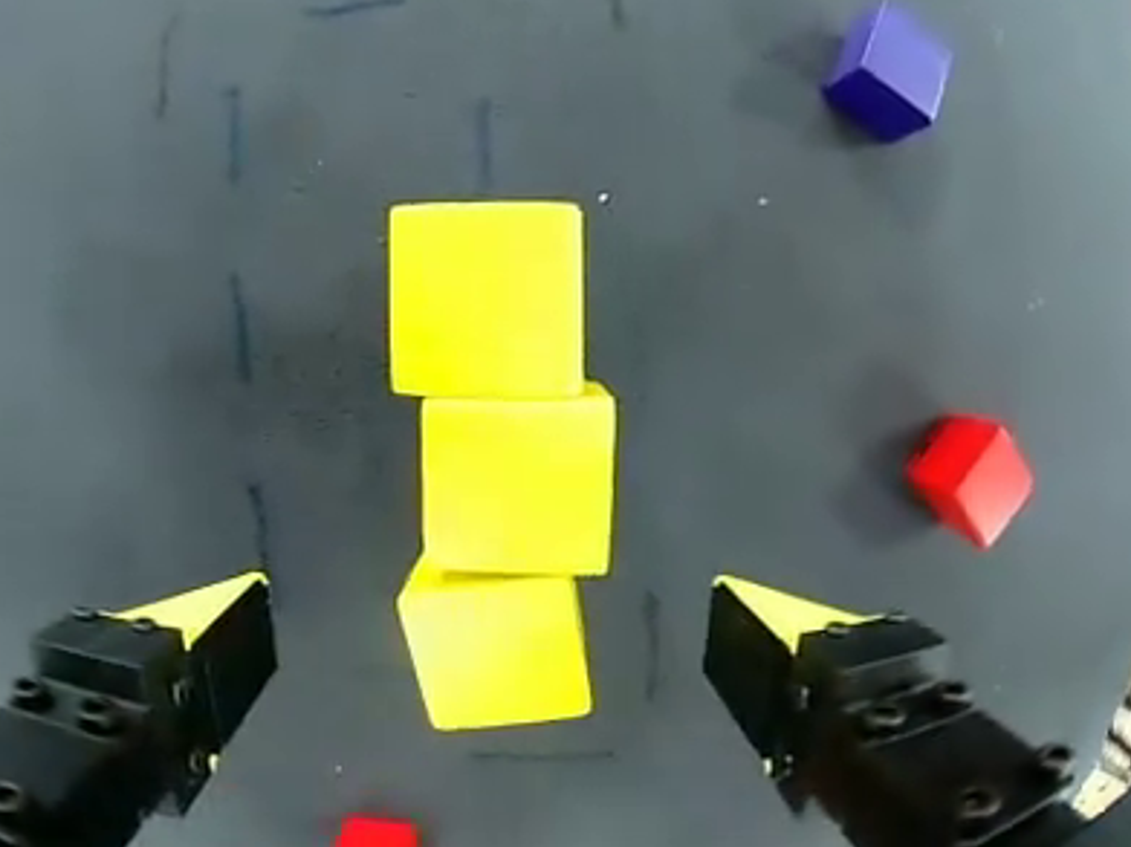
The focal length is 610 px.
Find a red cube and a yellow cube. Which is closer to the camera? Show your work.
Red cube: at (967, 472), depth ≈ 14.3 cm
Yellow cube: at (487, 276), depth ≈ 9.4 cm
Compare the depths: 9.4 < 14.3
Answer: yellow cube
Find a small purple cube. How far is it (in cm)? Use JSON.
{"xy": [892, 73], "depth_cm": 13.6}
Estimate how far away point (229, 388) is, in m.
0.191
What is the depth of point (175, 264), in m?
0.191
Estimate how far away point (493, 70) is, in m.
0.177
